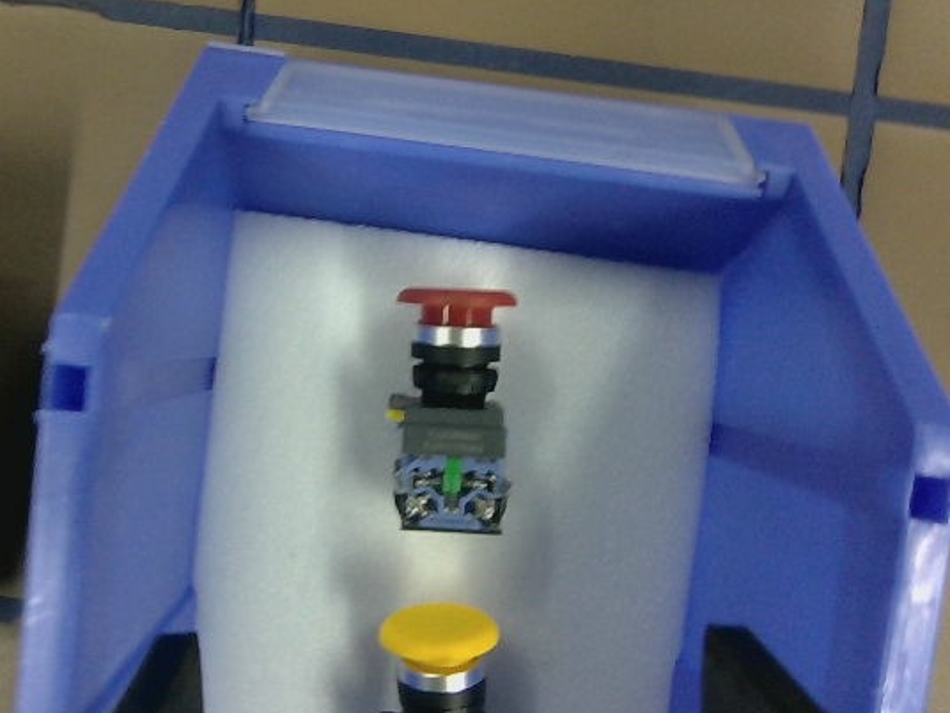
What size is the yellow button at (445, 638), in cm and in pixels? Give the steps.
True size ≈ 3.8 cm
Edges: (380, 638), (498, 638)
Size in the image = 498 - 380 = 118 px
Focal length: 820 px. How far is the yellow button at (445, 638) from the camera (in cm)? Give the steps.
Distance from the camera = focal length × true size / size in the image = 820 × 3.8 / 118 = 26.4 cm
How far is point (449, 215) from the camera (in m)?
0.28
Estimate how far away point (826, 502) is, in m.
0.22
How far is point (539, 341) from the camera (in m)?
0.29
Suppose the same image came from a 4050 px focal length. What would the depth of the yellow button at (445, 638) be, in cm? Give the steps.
Distance from the camera = focal length × true size / size in the image = 4050 × 3.8 / 118 = 130.4 cm
